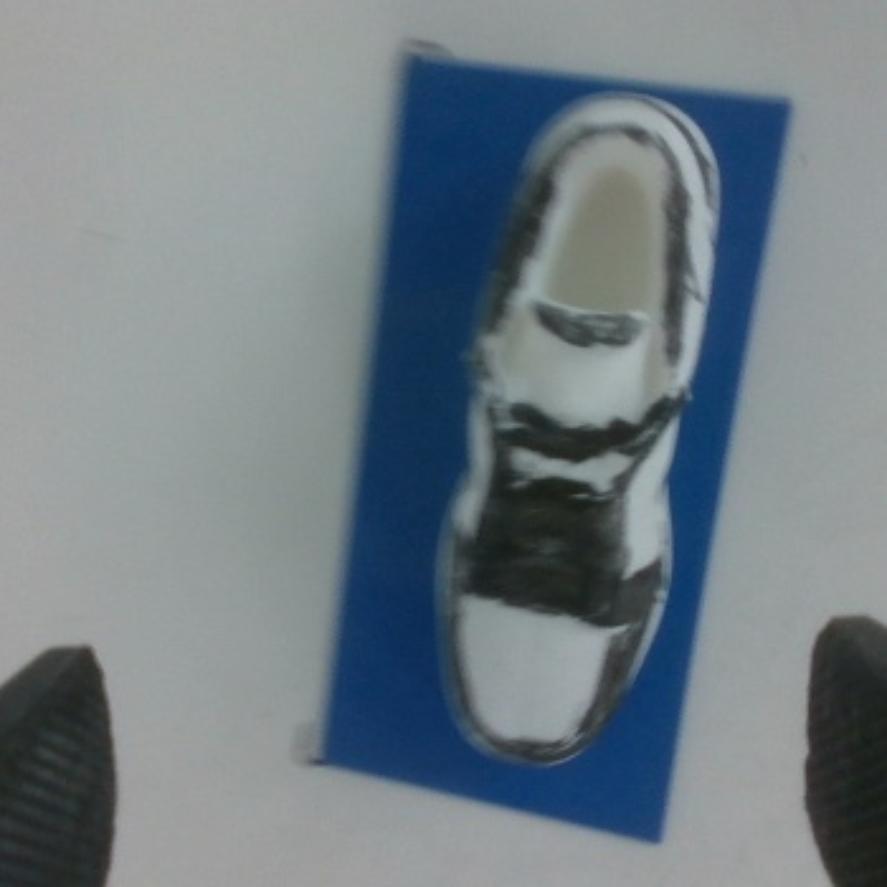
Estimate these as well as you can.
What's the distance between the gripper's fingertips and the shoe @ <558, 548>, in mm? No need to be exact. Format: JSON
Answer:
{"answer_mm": 138}
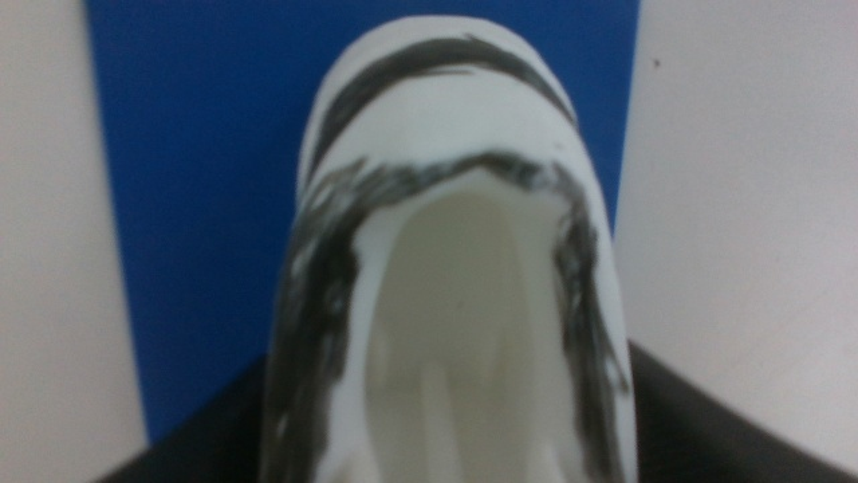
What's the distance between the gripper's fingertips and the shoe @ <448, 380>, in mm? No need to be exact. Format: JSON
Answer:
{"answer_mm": 10}
